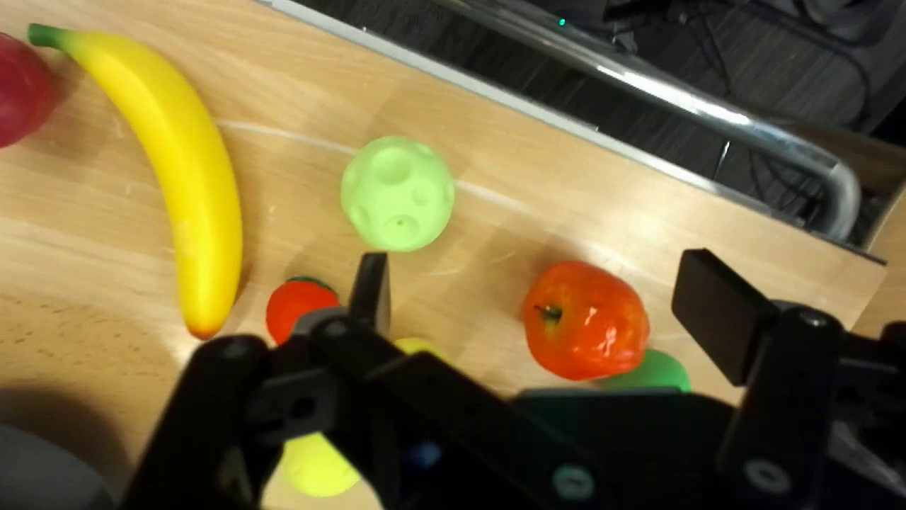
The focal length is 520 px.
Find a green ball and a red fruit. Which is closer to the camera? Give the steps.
Green ball: at (398, 188), depth ≈ 28.3 cm
Red fruit: at (586, 338), depth ≈ 31.8 cm
Comparison: 28.3 < 31.8
Closer to the camera: green ball
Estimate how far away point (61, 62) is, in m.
0.285
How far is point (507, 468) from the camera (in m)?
0.070
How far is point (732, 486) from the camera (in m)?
0.067
